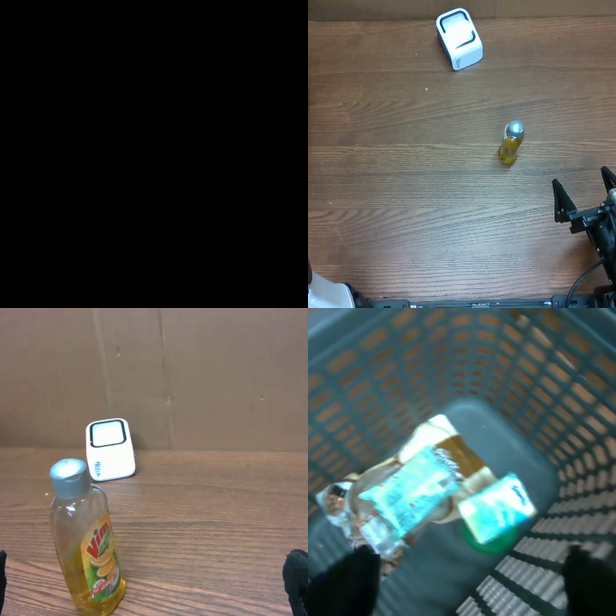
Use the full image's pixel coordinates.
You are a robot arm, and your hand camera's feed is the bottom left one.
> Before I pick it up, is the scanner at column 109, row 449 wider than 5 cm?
Yes.
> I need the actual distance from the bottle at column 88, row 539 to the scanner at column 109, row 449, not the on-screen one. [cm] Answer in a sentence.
It's about 30.6 cm.
